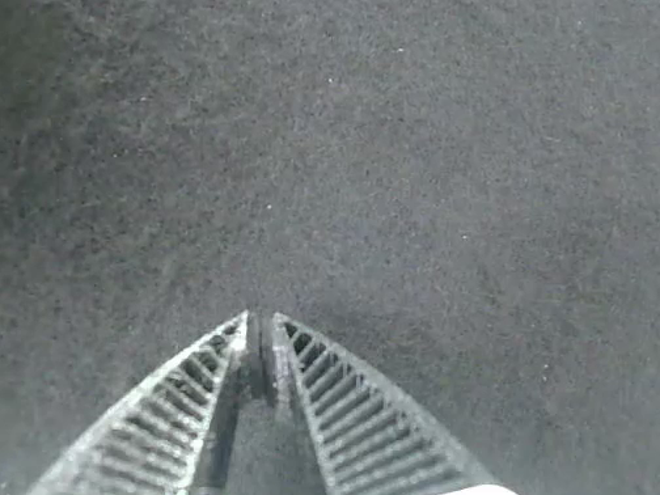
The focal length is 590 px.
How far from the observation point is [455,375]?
0.533 ft

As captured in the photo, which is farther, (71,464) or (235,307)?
(235,307)

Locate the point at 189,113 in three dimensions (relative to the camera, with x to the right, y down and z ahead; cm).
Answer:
(-3.8, -3.6, 15.9)

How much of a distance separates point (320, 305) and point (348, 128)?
0.051m

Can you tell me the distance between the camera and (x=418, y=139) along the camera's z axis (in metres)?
0.174

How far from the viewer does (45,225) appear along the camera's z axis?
0.145m

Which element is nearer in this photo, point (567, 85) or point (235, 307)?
point (235, 307)

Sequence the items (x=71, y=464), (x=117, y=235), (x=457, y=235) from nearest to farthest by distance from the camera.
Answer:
(x=71, y=464) → (x=117, y=235) → (x=457, y=235)

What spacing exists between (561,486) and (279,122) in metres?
0.125

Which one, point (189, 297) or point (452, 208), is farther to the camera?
point (452, 208)

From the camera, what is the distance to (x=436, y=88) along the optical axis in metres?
0.178

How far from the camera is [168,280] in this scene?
0.150 meters

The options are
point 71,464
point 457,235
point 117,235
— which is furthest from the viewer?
point 457,235

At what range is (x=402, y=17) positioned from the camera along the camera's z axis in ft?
0.591

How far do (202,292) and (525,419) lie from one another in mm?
94

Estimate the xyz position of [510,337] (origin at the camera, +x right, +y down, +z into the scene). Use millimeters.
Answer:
(50, 25, 168)

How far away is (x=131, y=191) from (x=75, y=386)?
0.050m

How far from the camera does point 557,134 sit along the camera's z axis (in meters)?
0.185

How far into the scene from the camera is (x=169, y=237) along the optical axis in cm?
15.2

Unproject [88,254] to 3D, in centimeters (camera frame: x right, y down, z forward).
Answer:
(-6.0, 0.2, 14.6)

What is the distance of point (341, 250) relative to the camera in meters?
0.162

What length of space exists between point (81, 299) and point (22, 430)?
0.033 m

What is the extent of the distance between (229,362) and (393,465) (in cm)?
3.9
